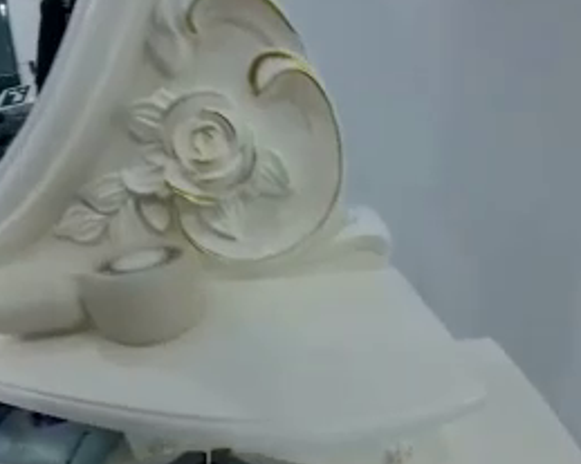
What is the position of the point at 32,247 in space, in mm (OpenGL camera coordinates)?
(-206, -7, -223)

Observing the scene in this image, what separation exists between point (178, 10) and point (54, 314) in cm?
19.9

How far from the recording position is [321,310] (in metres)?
0.198

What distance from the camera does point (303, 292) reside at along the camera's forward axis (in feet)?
0.722

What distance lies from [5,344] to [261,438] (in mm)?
178

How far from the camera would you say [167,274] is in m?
0.161

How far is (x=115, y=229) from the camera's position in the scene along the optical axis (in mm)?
226

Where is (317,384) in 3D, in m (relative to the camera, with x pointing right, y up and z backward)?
(0.014, -0.065, -0.140)

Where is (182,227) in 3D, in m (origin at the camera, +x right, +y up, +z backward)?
(-0.073, 0.004, -0.226)

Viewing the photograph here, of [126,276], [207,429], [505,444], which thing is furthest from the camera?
[505,444]

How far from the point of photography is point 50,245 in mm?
226

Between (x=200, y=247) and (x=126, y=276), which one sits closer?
(x=126, y=276)

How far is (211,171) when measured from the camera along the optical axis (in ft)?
0.654

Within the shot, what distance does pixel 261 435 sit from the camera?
11.5cm

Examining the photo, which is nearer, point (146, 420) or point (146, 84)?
point (146, 420)

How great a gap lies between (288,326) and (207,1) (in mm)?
196

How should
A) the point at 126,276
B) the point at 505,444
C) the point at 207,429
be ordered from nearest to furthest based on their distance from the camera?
the point at 207,429 < the point at 126,276 < the point at 505,444

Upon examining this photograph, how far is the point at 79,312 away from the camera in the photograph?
16.4cm

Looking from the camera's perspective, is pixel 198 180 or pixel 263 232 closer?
pixel 198 180

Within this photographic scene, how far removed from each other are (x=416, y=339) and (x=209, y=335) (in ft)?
0.356

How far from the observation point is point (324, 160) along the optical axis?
8.49 inches

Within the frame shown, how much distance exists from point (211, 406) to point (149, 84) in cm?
19.3

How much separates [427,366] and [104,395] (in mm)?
151
